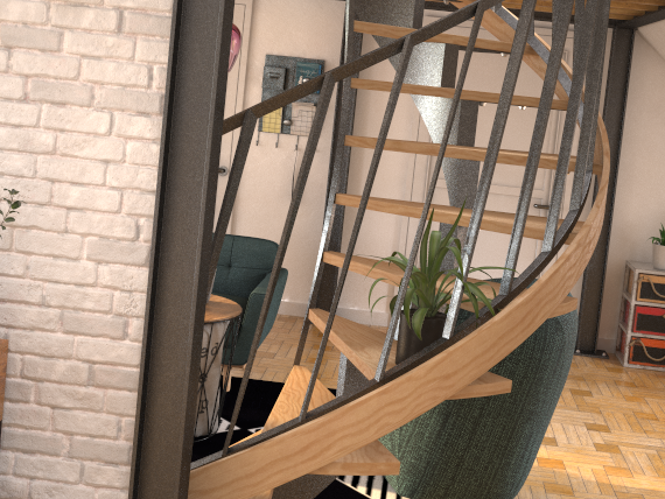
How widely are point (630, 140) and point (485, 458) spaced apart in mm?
3704

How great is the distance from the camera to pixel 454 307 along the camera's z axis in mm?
3215

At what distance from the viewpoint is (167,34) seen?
283cm

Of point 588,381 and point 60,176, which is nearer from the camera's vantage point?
point 60,176

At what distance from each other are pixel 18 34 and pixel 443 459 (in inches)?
99.2

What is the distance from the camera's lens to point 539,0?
639 centimetres

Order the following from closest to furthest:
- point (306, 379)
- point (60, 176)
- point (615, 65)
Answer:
point (60, 176)
point (306, 379)
point (615, 65)

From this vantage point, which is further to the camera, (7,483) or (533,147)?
(533,147)

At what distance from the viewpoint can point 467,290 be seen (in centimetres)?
328

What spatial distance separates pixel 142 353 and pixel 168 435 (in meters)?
0.26

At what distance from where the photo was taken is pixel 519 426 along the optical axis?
172 inches

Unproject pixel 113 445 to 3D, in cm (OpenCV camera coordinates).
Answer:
(-62, 55, 303)

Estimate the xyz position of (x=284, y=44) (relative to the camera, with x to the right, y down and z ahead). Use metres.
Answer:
(-0.36, -1.50, 7.49)

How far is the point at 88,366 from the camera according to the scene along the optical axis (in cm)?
300

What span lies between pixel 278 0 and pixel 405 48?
4.67 meters

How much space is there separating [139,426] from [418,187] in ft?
15.9

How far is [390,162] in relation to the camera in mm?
7547

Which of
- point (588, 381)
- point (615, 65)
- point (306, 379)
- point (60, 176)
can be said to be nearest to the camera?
point (60, 176)

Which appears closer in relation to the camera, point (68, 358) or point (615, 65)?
point (68, 358)

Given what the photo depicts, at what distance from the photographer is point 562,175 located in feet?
11.3

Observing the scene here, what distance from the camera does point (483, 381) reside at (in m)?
3.30

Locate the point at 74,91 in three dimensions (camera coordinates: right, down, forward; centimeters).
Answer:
(-72, -44, 288)

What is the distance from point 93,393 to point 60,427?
5.5 inches
